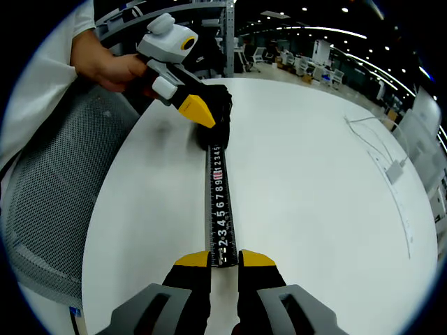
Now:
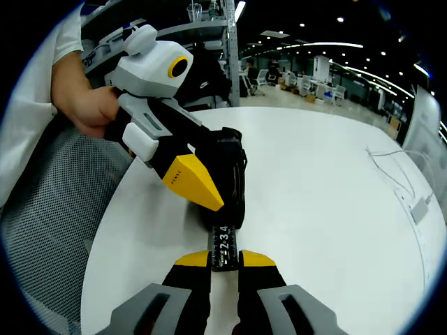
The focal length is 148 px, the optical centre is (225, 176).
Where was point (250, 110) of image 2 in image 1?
[242, 81]
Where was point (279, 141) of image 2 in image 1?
[263, 103]
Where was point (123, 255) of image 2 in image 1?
[135, 177]
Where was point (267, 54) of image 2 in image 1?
[265, 33]
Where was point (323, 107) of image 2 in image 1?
[318, 88]
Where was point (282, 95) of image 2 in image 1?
[278, 74]
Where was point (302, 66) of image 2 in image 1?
[301, 47]
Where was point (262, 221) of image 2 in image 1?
[244, 148]
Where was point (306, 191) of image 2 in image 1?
[280, 135]
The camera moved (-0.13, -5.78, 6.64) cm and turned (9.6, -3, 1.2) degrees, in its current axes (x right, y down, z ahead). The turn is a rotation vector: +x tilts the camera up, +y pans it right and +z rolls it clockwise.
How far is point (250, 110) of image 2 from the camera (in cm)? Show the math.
In image 1: (242, 81)
Lens distortion: too large to triangulate
Estimated depth ≈ 44.8 cm
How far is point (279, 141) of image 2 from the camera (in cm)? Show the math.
In image 1: (263, 103)
Lens distortion: too large to triangulate
Estimated depth ≈ 29.1 cm
